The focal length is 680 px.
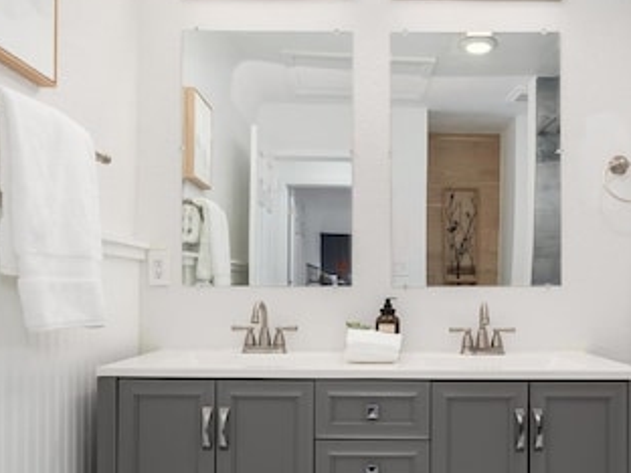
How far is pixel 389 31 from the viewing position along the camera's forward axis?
2456mm

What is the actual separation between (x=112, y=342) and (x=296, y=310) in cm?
62

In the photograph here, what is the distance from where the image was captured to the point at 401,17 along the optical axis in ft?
8.06

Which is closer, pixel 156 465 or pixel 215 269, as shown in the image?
pixel 156 465

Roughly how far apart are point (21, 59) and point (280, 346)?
116 centimetres

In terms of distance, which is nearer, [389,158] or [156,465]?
[156,465]

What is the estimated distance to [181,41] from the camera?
2.51 meters

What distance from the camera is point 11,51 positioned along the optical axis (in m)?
1.64

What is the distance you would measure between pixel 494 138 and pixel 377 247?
553mm

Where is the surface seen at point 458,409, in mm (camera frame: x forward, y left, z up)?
(1796, -390, -472)

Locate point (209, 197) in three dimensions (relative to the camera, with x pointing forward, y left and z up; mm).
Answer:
(2437, 366, 130)

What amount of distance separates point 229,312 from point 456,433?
0.96 metres

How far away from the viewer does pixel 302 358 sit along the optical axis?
6.85 ft

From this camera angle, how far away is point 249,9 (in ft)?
8.23

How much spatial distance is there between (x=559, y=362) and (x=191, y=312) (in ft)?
4.11

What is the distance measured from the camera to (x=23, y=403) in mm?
1592

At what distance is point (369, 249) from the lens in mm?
2387

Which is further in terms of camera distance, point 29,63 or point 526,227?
point 526,227

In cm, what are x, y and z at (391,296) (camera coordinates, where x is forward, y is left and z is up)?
(237, -27, -21)

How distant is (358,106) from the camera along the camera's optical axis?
2.44 meters

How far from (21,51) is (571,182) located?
1.72 metres
